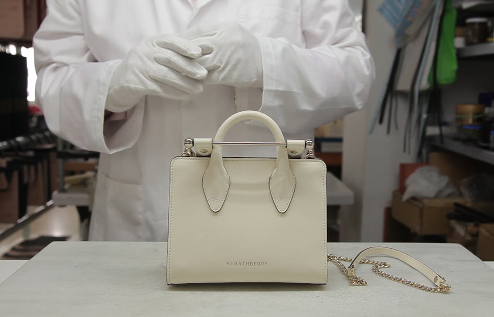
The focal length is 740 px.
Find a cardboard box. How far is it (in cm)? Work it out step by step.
Pixel: (424, 213)
Opposite edges: (391, 209), (465, 203)
Apparent size = sqrt((465 - 391)^2 + (209 - 203)^2) = 74 px
Physical size: about 18.4 cm
Distance = focal length * physical size / apparent size = 740 * 18.4 / 74 = 184.0 cm
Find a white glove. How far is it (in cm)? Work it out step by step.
Pixel: (156, 72)
Opposite edges: (108, 93), (201, 53)
Apparent size = sqrt((201 - 108)^2 + (93 - 53)^2) = 101 px
Physical size: about 14.2 cm
Distance = focal length * physical size / apparent size = 740 * 14.2 / 101 = 104.0 cm
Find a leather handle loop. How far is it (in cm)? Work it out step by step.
Pixel: (222, 176)
Opposite edges: (207, 167), (289, 165)
Apparent size = sqrt((289 - 207)^2 + (167 - 165)^2) = 82 px
Physical size: about 9.8 cm
Distance = focal length * physical size / apparent size = 740 * 9.8 / 82 = 88.4 cm
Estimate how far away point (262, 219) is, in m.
0.887
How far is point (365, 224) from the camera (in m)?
2.170
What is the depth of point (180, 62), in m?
1.031
